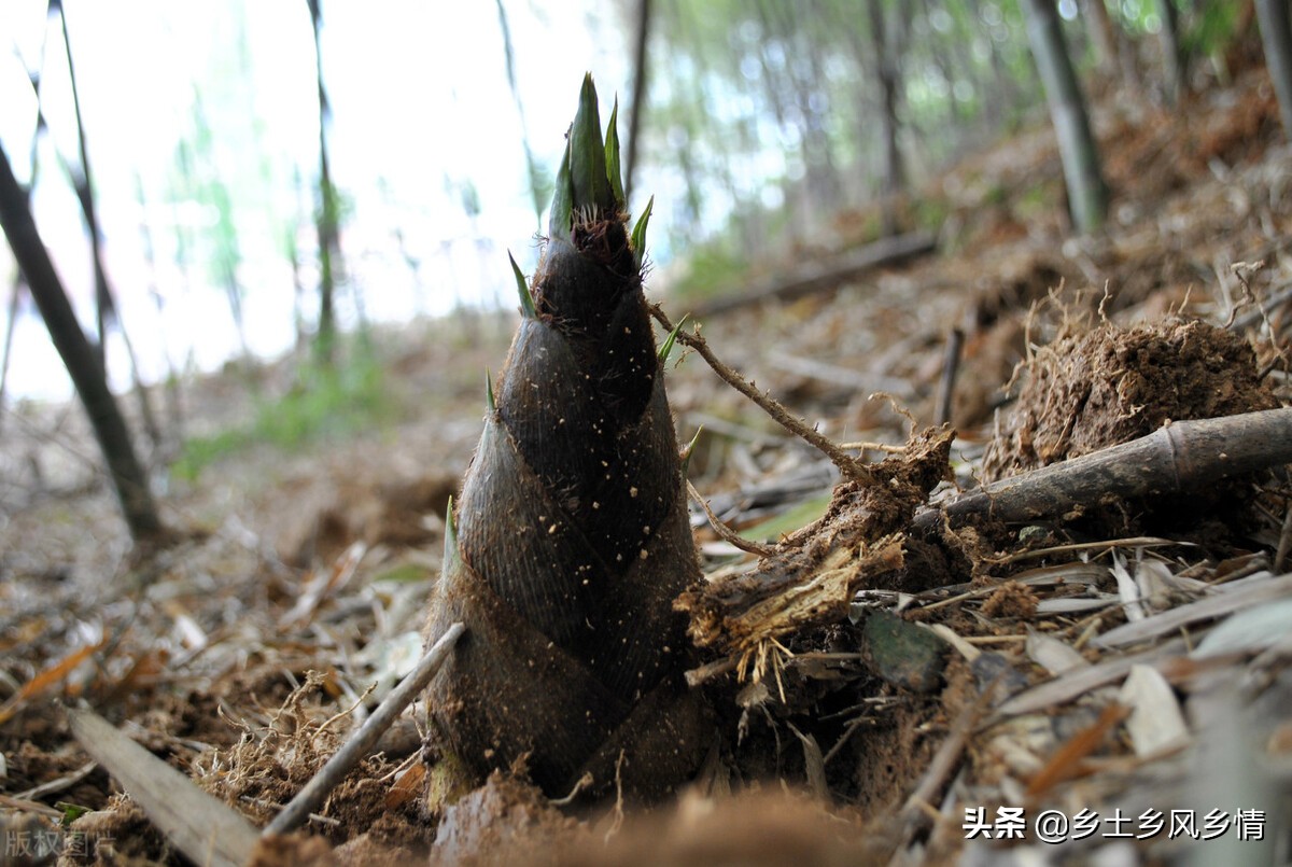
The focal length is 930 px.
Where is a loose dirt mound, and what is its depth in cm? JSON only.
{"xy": [1124, 392], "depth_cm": 38.6}
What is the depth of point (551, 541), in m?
0.330
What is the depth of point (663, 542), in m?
0.346
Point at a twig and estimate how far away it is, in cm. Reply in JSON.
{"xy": [769, 402], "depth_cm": 37.4}
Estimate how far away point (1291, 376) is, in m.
0.470
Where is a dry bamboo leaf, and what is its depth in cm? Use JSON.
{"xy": [1085, 680], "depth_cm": 29.6}
